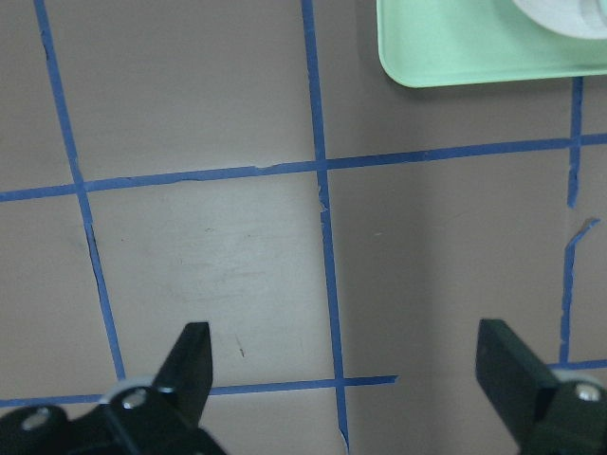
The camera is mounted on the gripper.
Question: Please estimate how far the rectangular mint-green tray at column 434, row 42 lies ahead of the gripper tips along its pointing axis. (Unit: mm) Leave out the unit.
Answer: 277

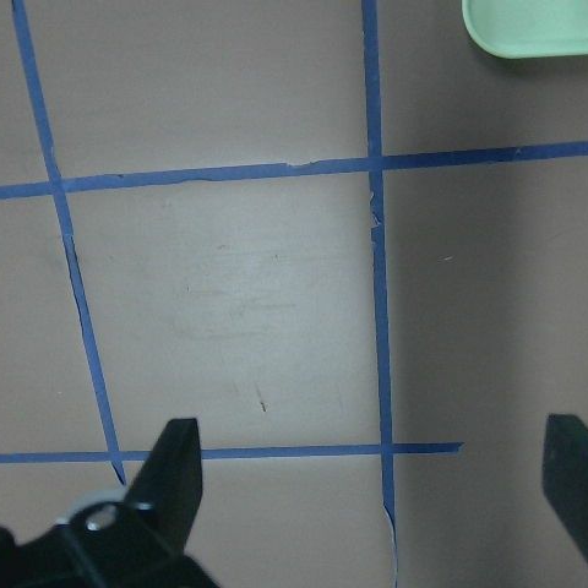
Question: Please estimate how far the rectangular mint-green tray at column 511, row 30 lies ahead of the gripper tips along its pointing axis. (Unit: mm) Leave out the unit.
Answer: 259

